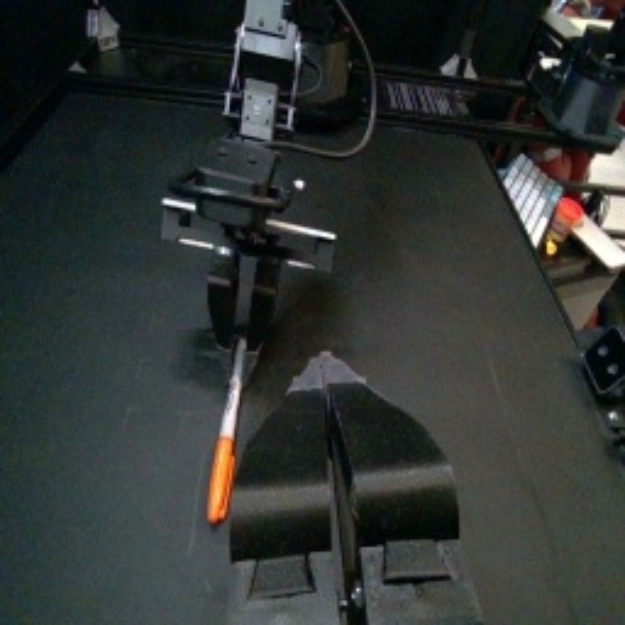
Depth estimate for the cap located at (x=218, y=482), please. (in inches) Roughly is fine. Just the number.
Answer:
12
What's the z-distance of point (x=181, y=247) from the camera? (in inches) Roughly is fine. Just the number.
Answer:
18
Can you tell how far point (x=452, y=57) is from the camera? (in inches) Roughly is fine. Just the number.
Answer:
32
